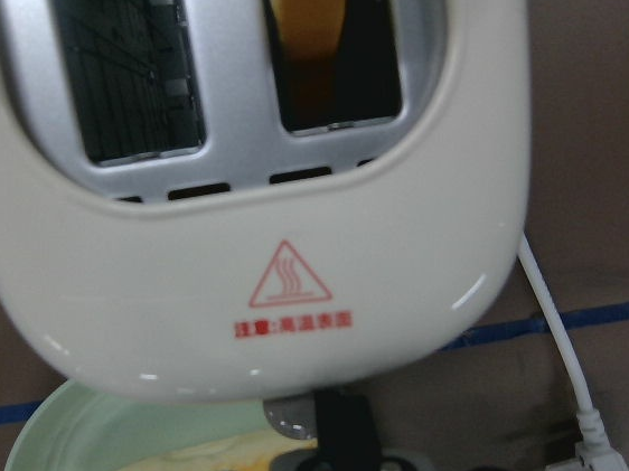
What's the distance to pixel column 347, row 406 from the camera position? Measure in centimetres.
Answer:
14.3 cm
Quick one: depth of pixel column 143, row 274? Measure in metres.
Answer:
0.109 m
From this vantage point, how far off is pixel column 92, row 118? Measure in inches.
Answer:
4.6 in
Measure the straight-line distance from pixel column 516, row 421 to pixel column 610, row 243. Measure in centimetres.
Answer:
11.0 cm
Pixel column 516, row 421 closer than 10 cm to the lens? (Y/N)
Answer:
N
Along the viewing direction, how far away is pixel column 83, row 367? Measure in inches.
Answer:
4.5 in
